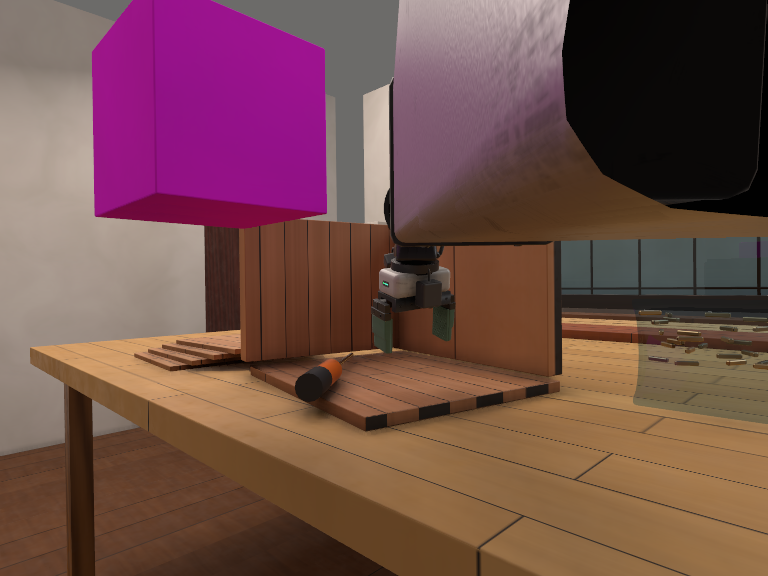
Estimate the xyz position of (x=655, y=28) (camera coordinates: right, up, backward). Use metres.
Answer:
(0.056, 0.054, -0.099)

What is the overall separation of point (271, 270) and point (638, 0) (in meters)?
0.883

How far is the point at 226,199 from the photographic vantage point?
0.487 m

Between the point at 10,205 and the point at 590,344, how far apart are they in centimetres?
302.0

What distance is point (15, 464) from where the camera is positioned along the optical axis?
8.183 feet

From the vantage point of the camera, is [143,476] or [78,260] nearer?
[143,476]

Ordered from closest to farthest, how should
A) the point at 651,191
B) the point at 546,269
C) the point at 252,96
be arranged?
the point at 651,191 → the point at 252,96 → the point at 546,269

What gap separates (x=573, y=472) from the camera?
437mm

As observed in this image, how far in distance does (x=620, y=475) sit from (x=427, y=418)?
0.796 feet

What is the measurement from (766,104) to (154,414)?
0.784m

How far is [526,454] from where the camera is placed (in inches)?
19.08

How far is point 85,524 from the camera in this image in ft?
4.645

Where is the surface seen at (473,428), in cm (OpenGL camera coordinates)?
(10.7, -16.8, -57.4)

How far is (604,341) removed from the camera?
139.1 cm

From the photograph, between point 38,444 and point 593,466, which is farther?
point 38,444

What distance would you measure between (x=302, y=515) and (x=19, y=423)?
3014 mm

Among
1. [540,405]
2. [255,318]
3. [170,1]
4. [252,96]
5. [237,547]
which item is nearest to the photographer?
[170,1]

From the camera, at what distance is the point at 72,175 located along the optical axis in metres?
2.862

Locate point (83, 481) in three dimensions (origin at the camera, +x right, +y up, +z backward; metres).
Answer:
(-0.887, -0.571, -1.413)

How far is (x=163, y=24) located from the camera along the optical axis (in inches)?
17.47

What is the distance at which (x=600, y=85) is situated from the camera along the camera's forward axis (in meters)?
0.100

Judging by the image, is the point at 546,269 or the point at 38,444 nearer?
the point at 546,269

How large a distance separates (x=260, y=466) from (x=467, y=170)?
1.732 feet
